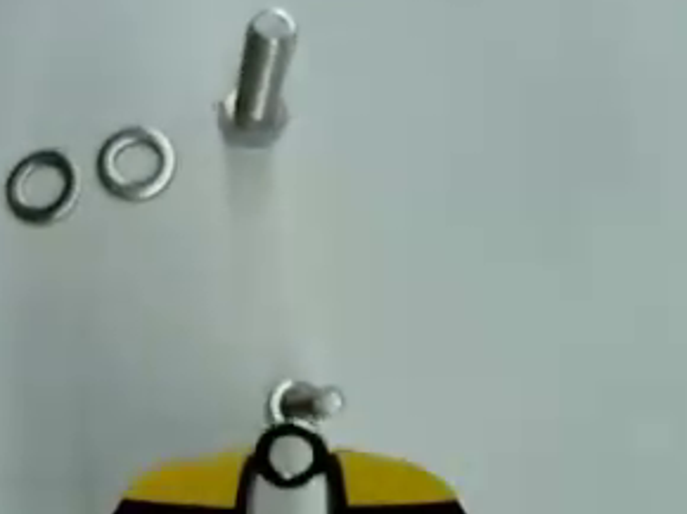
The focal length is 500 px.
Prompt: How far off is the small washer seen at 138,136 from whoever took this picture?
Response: Close to 22 cm.

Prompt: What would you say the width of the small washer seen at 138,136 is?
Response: Roughly 3 cm.

